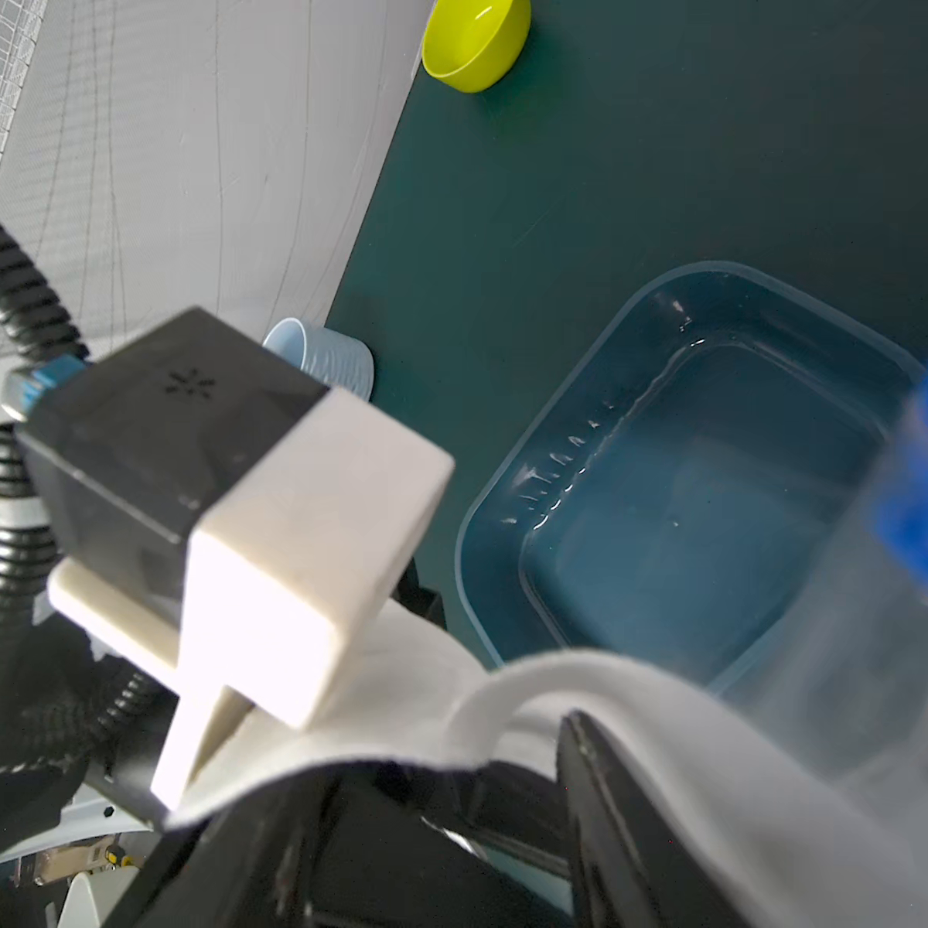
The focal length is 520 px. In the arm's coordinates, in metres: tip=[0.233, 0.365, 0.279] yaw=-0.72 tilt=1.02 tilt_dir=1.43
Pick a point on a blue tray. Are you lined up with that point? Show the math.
Blue tray: pixel (647, 523)
Going straight down, the gripper lands at: (753, 684)
Offset right in the image ≈ -0.044 m
Offset up in the image ≈ 0.086 m
Image right, in the arm's axes = (cos(yaw), sin(yaw)) = (cos(-0.72), sin(-0.72)) = (0.752, -0.659)
Image up, in the arm's axes = (-sin(yaw), cos(yaw)) = (0.659, 0.752)
Move = offset right × image right + offset up × image up = -0.044 × (0.752, -0.659) + 0.086 × (0.659, 0.752) = (0.024, 0.094) m
Goal = tip + move = (0.233, 0.365) + (0.024, 0.094) = (0.257, 0.459) m
Length of the move = √(0.024² + 0.094²) = 0.097 m
Lined up (within 0.02 m)? 0.097 ≥ 0.02, so no
